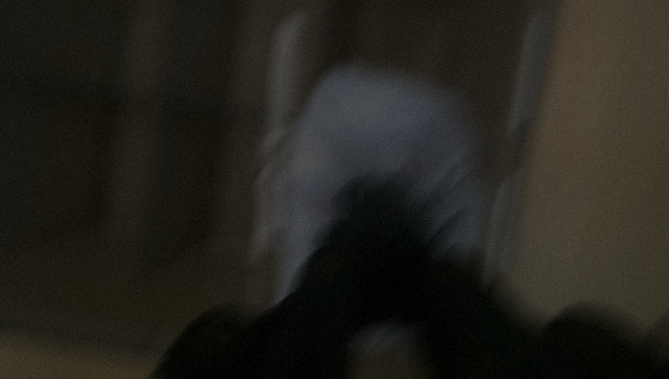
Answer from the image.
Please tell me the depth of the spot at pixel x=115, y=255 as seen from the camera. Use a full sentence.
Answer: The range from the camera to the spot at pixel x=115, y=255 is 16.1 centimetres.
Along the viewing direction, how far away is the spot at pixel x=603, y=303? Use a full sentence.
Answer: The camera sees the spot at pixel x=603, y=303 at a depth of 18.1 centimetres.
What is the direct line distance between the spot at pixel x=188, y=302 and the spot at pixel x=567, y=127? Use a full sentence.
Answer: The segment joining the spot at pixel x=188, y=302 and the spot at pixel x=567, y=127 has a length of 19.6 centimetres.
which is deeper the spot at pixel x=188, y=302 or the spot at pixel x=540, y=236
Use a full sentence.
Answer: Out of the spot at pixel x=188, y=302 and the spot at pixel x=540, y=236, the one further from the camera is the spot at pixel x=540, y=236.
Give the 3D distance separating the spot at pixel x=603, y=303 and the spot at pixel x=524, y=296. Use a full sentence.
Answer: The straight-line distance between the spot at pixel x=603, y=303 and the spot at pixel x=524, y=296 is 4.2 centimetres.
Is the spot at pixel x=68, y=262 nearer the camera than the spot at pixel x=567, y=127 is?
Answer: yes
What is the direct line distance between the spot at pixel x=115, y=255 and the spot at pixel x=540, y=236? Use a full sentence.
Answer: Between the spot at pixel x=115, y=255 and the spot at pixel x=540, y=236, the distance is 21.3 centimetres.
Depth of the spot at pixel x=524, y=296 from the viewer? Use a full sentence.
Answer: The distance from the camera to the spot at pixel x=524, y=296 is 18.1 centimetres.
